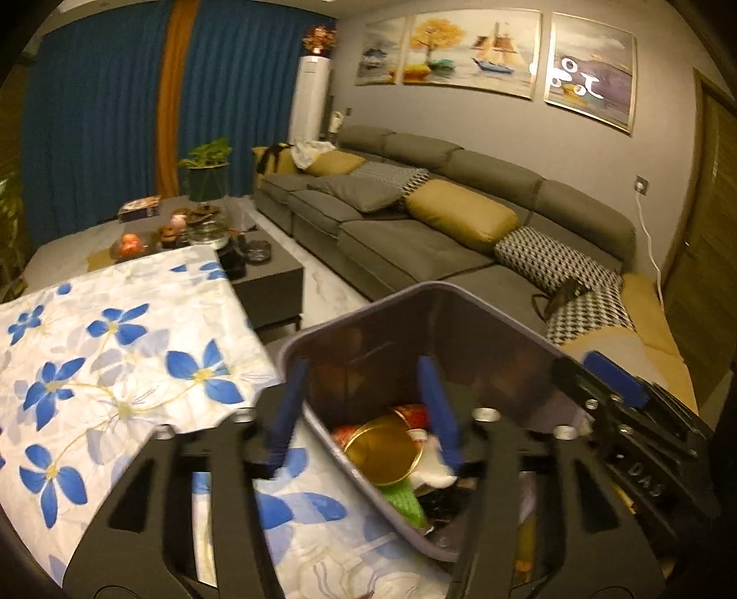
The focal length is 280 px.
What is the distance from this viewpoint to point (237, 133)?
8.117 feet

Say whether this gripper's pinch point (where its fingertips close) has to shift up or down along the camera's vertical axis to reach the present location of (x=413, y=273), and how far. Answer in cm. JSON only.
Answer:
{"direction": "up", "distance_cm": 11.4}

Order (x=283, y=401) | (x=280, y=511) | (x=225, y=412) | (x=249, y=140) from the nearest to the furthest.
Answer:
(x=283, y=401) < (x=280, y=511) < (x=225, y=412) < (x=249, y=140)

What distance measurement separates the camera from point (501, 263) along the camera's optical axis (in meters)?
1.268

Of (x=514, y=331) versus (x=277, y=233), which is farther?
(x=277, y=233)

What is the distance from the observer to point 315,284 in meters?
1.535

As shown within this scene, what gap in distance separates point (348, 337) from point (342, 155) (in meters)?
2.241

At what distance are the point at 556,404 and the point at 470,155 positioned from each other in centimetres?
177.3

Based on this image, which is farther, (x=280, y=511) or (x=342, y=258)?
(x=342, y=258)

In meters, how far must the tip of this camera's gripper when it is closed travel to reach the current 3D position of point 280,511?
0.129

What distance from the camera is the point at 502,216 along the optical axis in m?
1.298

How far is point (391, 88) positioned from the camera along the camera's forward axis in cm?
205.3

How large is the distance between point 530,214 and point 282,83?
2.867 meters

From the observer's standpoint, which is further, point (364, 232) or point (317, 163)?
point (317, 163)

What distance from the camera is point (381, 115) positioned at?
7.376 feet

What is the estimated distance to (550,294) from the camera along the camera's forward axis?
41.19 inches

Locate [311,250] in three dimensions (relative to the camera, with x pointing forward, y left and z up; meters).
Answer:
(1.741, 0.339, 0.268)

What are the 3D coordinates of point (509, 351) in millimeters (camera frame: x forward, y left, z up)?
(271, -156, -63)

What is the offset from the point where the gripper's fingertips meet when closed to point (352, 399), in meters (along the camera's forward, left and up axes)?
(0.169, 0.015, -0.084)

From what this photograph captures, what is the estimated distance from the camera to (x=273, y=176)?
2129mm

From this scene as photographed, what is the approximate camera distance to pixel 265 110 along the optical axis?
98.31 inches

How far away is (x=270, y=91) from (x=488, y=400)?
338.1cm

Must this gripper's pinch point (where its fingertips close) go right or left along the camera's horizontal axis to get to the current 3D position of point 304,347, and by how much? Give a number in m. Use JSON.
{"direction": "left", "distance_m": 0.052}

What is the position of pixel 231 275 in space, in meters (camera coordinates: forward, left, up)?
(0.776, 0.402, 0.054)

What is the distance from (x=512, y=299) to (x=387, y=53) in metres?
2.497

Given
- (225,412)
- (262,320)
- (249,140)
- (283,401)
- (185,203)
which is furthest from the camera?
(249,140)

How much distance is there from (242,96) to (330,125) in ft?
3.511
